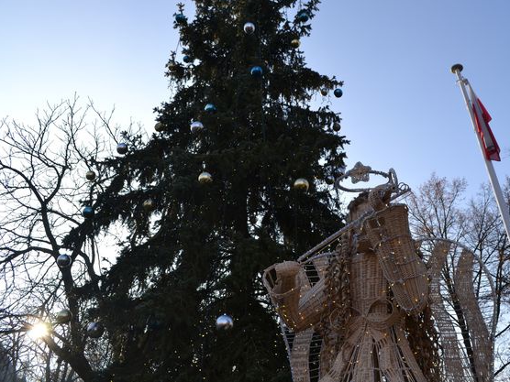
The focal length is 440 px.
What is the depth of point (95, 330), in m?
6.246
